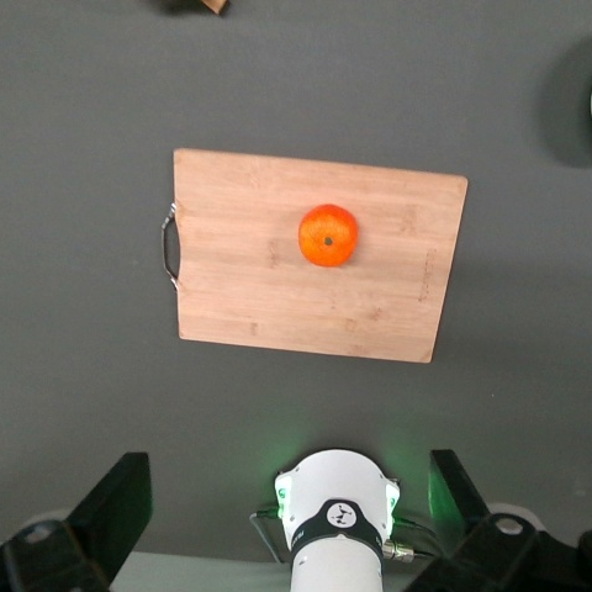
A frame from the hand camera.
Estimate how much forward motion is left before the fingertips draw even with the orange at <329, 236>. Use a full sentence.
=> The gripper's remaining advance to be level with the orange at <329, 236> is 14.1 in.
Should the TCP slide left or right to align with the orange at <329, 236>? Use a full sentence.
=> With respect to the fingers, the orange at <329, 236> is located on the right.
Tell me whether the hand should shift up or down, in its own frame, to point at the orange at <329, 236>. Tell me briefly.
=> Move the gripper up.
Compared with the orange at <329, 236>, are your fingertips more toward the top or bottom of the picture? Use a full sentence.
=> The fingertips are closer to the bottom edge than the orange at <329, 236>.
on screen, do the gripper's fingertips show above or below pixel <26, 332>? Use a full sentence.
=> The gripper's fingertips appear below pixel <26, 332> in the picture.
